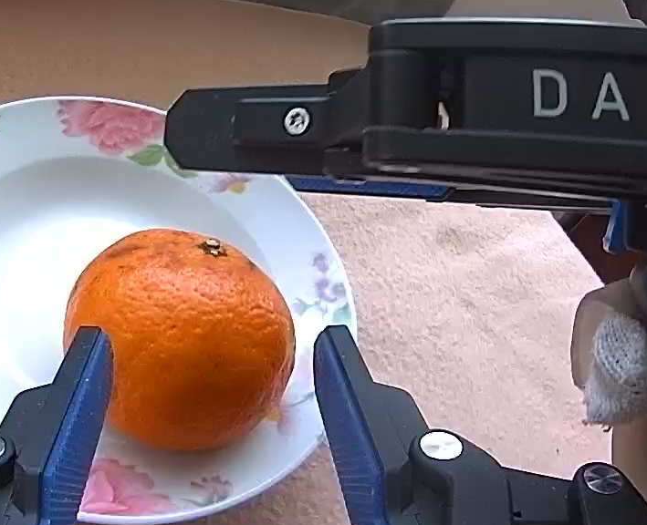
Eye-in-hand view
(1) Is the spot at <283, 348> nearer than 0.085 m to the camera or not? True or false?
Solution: False.
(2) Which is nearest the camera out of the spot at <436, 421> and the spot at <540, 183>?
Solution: spot at <540, 183>
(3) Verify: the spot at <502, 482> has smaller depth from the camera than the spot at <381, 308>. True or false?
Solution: True.
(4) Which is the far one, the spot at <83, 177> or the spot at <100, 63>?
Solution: spot at <100, 63>
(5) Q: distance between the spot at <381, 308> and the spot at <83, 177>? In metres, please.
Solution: 0.150
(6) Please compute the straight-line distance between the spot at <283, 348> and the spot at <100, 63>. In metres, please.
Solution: 0.226
